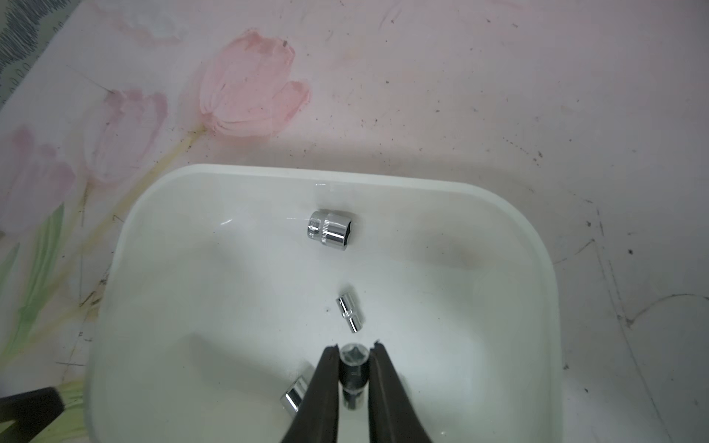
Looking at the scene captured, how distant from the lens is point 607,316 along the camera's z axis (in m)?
0.172

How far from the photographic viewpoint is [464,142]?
0.204 meters

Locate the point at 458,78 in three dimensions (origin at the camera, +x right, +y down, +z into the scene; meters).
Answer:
(0.093, -0.112, 0.215)

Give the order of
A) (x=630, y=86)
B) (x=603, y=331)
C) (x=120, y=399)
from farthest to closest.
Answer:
1. (x=630, y=86)
2. (x=603, y=331)
3. (x=120, y=399)

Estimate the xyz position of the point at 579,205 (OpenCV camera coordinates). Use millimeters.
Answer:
(172, -8, 186)

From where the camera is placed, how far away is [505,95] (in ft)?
0.681

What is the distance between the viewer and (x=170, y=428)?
0.515 ft

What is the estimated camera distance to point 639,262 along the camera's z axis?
175 millimetres

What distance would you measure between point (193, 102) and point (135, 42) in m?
0.106

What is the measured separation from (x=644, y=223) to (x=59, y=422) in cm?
47.6

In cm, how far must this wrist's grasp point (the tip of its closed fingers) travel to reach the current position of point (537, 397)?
9.6

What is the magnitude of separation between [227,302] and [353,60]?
22.6cm

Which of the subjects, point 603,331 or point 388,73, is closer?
point 603,331

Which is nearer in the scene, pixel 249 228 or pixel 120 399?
pixel 120 399

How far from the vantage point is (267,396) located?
0.184 m

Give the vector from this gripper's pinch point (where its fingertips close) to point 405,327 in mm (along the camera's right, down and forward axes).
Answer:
(39, 25, 87)

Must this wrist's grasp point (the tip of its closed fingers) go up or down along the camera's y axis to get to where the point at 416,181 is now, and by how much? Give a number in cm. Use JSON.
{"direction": "up", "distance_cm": 6.9}

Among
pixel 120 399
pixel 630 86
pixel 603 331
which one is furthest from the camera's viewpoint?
pixel 630 86

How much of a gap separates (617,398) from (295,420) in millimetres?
224

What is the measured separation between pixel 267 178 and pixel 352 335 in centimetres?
12.1

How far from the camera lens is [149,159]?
0.772 ft

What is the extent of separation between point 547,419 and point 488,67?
0.760ft

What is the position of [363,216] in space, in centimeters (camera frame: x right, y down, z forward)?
(1.0, -0.1, 19.3)

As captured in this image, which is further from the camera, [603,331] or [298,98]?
[298,98]

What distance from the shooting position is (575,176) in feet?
0.624

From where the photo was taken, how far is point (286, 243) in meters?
0.202

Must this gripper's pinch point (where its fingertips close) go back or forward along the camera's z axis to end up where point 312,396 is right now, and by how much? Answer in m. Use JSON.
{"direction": "back", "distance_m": 0.027}
